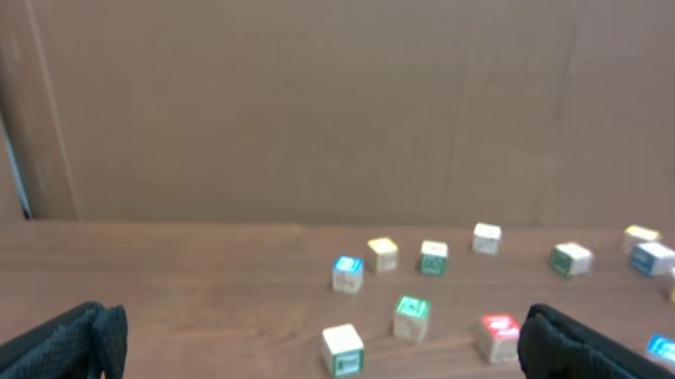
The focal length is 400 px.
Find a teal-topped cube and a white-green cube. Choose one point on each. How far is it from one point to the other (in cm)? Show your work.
Teal-topped cube: at (411, 315), depth ≈ 39.9 cm
White-green cube: at (341, 349), depth ≈ 35.9 cm
Difference across the image ≈ 7.6 cm
Depth difference = 39.9 - 35.9 = 4.0 cm
Straight-line distance = √(difference across the image² + depth difference²) = √(7.6² + 4.0²) = 8.6 cm
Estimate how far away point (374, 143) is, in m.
0.627
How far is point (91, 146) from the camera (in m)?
0.711
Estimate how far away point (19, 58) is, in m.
0.671
